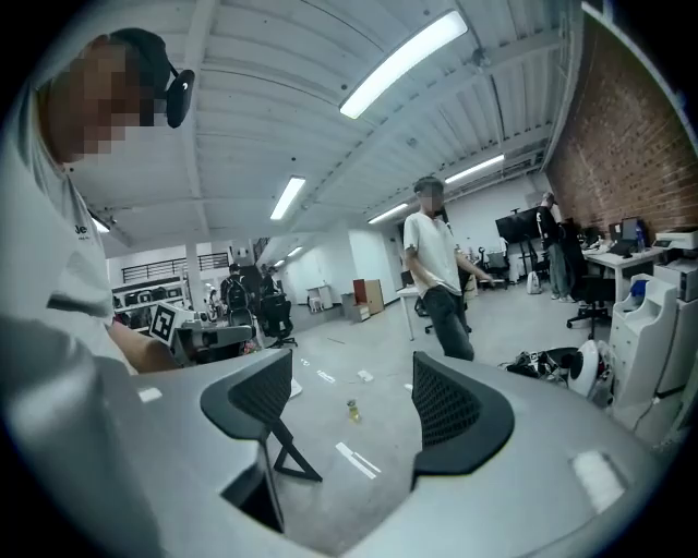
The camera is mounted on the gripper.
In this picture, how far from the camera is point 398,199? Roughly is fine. 383 centimeters
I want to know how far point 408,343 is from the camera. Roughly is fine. 216 centimeters
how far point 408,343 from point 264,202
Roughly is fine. 344 centimeters
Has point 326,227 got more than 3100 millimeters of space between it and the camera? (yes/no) Yes
